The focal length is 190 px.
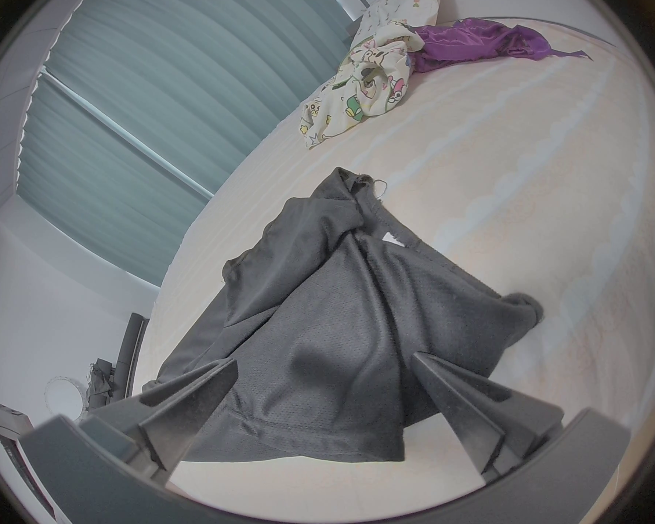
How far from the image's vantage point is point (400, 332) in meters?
0.088

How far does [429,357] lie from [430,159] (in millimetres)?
154

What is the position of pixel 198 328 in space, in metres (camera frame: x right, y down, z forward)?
(-0.203, 0.104, 0.252)

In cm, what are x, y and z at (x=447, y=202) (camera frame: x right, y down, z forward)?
(8.3, -4.1, 11.7)

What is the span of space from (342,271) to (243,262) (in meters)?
0.143

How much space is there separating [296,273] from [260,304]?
49mm

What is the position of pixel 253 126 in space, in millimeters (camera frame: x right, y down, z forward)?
(-553, -1035, 1210)

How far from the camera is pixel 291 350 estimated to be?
120mm

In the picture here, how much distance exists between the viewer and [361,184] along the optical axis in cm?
17.1

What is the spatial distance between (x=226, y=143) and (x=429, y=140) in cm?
161.1

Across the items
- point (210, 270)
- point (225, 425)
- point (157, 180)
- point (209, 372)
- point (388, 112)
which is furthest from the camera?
point (157, 180)

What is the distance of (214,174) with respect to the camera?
1.363m

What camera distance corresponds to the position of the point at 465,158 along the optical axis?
121 millimetres

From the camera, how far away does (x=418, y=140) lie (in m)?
0.163

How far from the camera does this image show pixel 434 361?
68mm

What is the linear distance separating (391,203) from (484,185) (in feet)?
0.232

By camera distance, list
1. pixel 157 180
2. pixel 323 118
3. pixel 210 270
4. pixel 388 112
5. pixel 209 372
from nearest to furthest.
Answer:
1. pixel 209 372
2. pixel 388 112
3. pixel 323 118
4. pixel 210 270
5. pixel 157 180

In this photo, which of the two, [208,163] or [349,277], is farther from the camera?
[208,163]

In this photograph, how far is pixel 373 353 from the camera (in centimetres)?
9.0

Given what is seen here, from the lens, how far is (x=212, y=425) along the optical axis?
13.0 centimetres

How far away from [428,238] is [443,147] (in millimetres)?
99

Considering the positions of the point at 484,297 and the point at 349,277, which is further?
the point at 349,277

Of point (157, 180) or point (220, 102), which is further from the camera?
point (157, 180)
